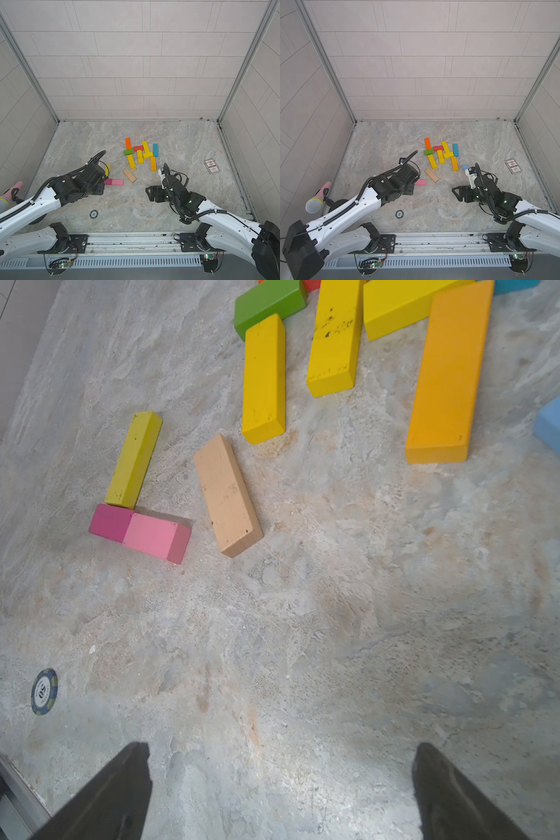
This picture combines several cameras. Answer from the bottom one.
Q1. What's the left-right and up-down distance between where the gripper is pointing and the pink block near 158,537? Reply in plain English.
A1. 98 mm to the left and 0 mm up to line up with the pink block near 158,537.

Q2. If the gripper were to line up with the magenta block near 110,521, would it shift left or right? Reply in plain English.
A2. Going by the photo, left.

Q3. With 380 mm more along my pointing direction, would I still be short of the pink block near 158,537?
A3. No

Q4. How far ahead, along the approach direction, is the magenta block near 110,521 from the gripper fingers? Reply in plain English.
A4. About 218 mm, forward only.

